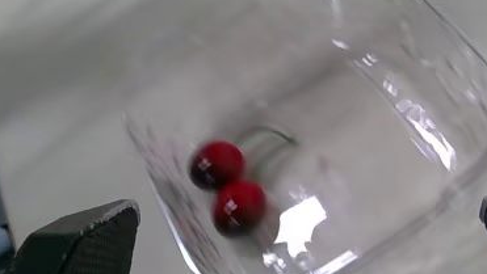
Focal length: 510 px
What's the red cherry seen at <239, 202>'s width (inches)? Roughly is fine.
1 inch
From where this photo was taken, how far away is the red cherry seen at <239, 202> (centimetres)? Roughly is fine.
26 centimetres
